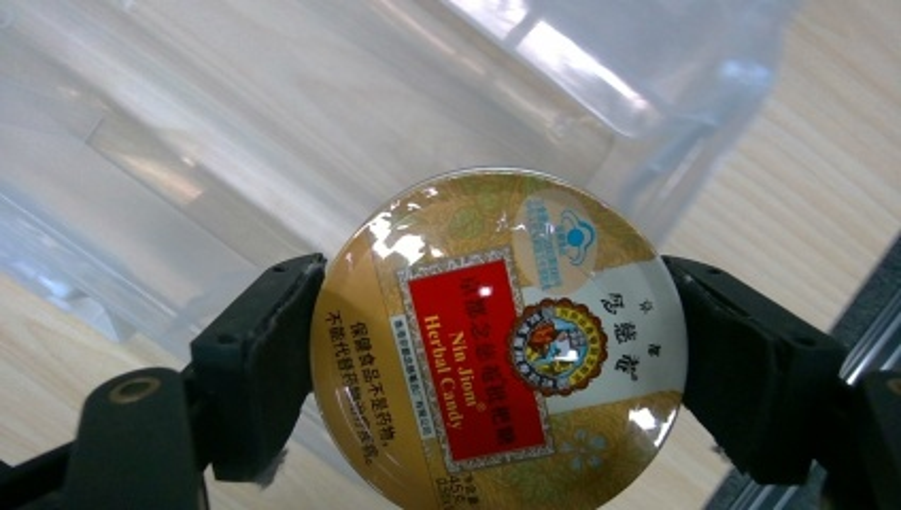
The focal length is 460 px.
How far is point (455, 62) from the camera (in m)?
0.232
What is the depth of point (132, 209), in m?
0.229
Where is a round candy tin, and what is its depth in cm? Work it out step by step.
Location: (502, 351)
Edges: (313, 338), (685, 338)
Size in the image = 685 - 313 = 372 px
Physical size ≈ 6.1 cm
Depth = focal length × physical size / size in the image = 460 × 6.1 / 372 = 7.5 cm
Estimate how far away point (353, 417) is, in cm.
7.5
